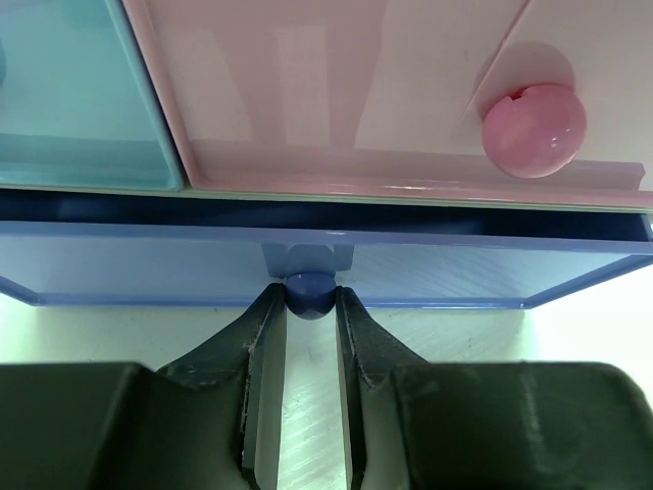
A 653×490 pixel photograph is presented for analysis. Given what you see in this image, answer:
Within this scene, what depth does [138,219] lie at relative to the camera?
0.11 m

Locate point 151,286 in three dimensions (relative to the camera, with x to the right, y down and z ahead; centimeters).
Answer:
(-6.4, 1.3, 14.4)

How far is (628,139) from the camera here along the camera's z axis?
0.09 m

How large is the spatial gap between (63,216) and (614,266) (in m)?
0.18

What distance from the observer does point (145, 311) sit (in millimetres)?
160

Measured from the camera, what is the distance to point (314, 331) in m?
0.16

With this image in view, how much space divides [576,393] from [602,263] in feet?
0.44

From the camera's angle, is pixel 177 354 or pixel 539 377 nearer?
pixel 539 377

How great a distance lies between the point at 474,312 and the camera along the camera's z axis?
179 millimetres

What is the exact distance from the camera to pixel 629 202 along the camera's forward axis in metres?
0.11

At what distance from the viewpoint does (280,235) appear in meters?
0.11

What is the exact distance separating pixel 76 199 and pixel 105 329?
0.07 metres

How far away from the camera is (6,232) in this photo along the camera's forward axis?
102mm

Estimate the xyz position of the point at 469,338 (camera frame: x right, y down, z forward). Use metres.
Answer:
(0.062, 0.038, 0.175)

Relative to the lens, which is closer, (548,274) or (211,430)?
(211,430)

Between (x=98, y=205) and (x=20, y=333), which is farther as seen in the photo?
(x=20, y=333)

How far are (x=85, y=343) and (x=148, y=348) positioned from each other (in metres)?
0.02
